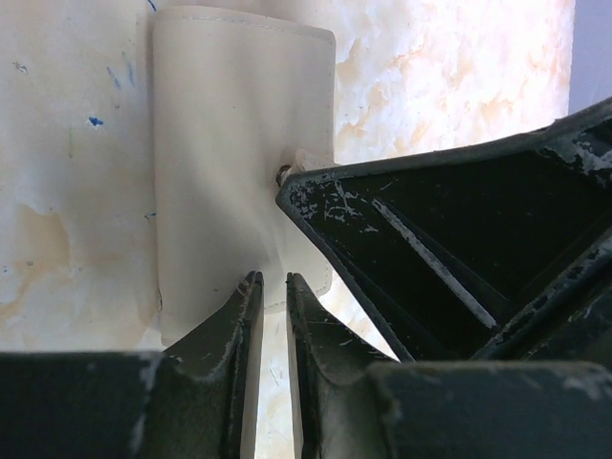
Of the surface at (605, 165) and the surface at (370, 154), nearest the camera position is the surface at (605, 165).
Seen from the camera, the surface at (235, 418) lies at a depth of 0.068 m.
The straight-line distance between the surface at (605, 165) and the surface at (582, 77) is 0.386 m.
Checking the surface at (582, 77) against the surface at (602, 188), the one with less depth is the surface at (602, 188).
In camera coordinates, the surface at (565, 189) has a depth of 0.091 m.
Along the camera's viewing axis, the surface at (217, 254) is 0.140 m out.
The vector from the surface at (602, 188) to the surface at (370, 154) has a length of 0.125 m.
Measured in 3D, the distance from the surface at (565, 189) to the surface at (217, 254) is 0.099 m.
